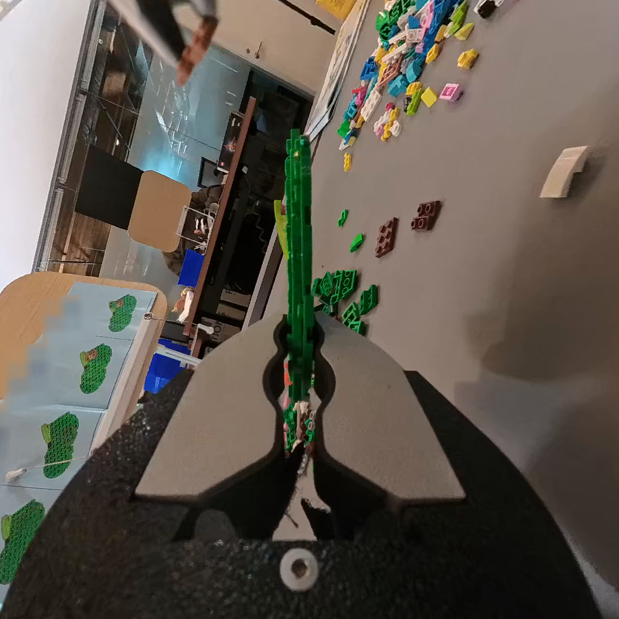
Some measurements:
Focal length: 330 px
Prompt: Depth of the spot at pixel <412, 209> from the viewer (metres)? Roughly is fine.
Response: 0.22 metres

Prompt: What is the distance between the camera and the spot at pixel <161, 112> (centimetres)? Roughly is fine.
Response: 359 centimetres

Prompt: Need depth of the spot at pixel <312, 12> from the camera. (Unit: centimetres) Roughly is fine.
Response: 394 centimetres

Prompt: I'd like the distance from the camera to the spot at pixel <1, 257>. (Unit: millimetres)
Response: 3198 millimetres

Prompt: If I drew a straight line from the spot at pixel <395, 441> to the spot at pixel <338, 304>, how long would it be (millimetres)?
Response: 212 millimetres

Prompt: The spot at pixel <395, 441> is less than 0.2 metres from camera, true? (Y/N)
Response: Y

